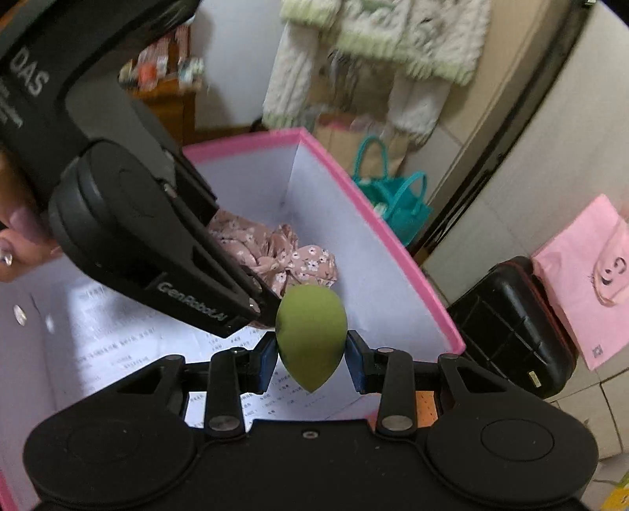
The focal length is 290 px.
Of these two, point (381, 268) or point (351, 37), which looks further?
point (351, 37)

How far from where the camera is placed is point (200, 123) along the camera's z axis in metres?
1.194

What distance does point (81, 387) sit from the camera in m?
0.173

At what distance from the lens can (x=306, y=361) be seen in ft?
0.441

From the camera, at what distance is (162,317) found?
227 millimetres

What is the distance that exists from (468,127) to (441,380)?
0.978 m

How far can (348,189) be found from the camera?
7.81 inches

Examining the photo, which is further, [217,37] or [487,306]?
[217,37]

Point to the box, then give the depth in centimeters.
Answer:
(393,244), 17.8 centimeters

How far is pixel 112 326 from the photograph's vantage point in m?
0.209

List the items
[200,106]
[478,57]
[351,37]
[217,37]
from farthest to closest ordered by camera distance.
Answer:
[200,106]
[217,37]
[478,57]
[351,37]

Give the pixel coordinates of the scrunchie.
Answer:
(274, 251)

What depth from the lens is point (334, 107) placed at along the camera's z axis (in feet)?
3.672

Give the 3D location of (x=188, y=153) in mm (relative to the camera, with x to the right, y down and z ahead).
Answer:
(-87, -86, 185)

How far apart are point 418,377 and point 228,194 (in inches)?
8.49

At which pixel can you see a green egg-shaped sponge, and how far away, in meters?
(310, 334), 0.135 meters

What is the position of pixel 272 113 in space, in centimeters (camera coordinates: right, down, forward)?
(-10.6, -45.4, 73.7)

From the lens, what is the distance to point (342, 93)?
1.104 metres

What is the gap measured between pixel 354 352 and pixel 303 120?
0.849 metres

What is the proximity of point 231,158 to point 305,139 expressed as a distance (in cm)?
6.2
